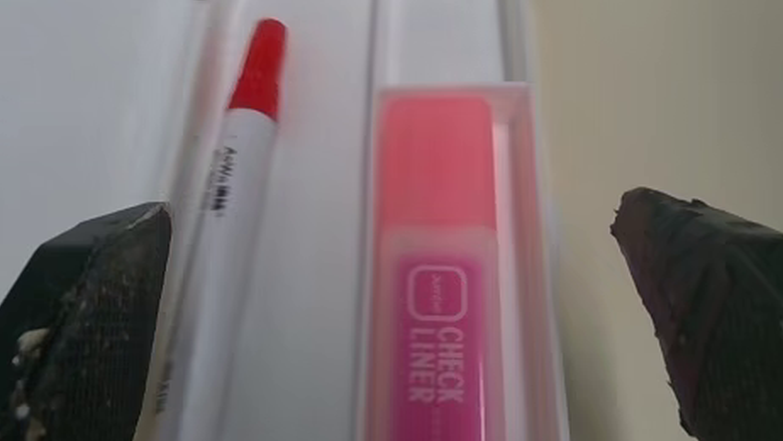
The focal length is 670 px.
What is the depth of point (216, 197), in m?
0.154
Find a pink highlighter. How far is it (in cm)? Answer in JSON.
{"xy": [434, 438], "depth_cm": 12.3}
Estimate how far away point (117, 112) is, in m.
0.167
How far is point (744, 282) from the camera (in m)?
0.073
